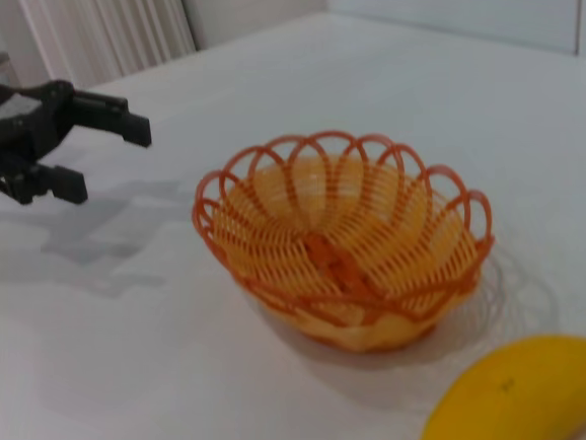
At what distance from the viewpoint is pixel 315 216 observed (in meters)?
0.341

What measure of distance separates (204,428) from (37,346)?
0.407 feet

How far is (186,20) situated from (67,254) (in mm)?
1443

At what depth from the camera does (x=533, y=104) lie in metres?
0.448

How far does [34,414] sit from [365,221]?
18.5 cm

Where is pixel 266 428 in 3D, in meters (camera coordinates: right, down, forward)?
(-0.011, 0.083, 0.243)

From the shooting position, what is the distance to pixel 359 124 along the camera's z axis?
48.8cm

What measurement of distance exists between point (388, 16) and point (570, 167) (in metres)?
0.406

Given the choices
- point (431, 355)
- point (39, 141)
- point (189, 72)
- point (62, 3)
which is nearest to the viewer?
point (431, 355)

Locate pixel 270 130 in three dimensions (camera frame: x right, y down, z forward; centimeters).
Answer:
(-1.9, -7.5, 51.6)

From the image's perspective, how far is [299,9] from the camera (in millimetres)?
1105

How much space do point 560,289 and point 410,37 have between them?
0.442 meters

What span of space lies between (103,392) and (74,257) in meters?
0.139

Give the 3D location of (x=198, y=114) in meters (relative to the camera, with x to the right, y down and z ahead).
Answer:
(-0.090, -0.100, 0.587)

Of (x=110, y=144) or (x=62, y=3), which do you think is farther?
(x=62, y=3)

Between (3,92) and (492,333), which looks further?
(3,92)

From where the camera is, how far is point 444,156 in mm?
410

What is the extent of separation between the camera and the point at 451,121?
45.5 centimetres

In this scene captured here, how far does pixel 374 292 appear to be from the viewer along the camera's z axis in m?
0.284

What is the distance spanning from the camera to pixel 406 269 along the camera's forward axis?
0.966 feet

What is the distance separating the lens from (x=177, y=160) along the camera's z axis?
499 millimetres

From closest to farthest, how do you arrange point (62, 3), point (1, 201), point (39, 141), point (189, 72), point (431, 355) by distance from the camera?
point (431, 355) < point (39, 141) < point (1, 201) < point (189, 72) < point (62, 3)

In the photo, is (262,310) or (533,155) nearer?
(262,310)
